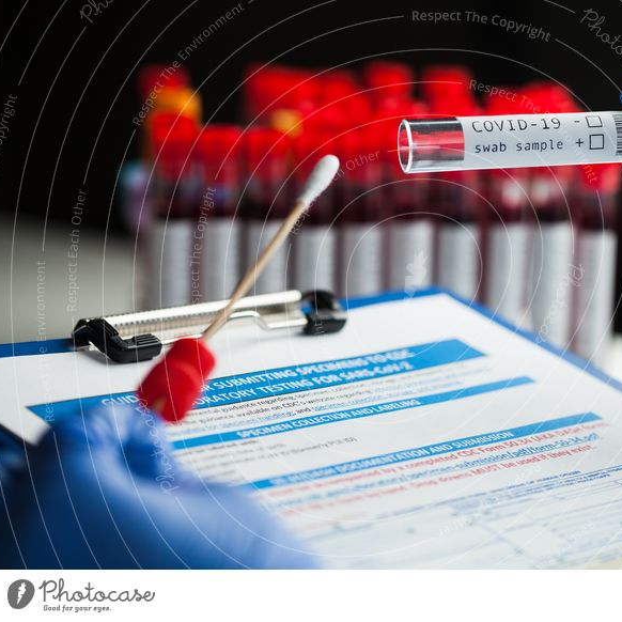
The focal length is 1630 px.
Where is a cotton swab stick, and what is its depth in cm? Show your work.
Position in the image: (193, 352)
Endpoints: (155, 409), (335, 157)
Span in pixels = √((335 - 155)² + (409 - 157)²) = 310 px
Real span ≈ 6.5 cm
Distance from the camera = focal length × real span / span in pixels = 1630 × 6.5 / 310 = 34.2 cm
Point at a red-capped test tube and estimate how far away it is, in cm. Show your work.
Position in the image: (596, 261)
Endpoints: (592, 361), (603, 165)
Span in pixels = √((603 - 592)² + (361 - 165)²) = 196 px
Real span ≈ 6.7 cm
Distance from the camera = focal length × real span / span in pixels = 1630 × 6.7 / 196 = 55.7 cm
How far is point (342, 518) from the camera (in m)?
0.319
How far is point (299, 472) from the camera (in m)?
0.334
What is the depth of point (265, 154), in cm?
52.9
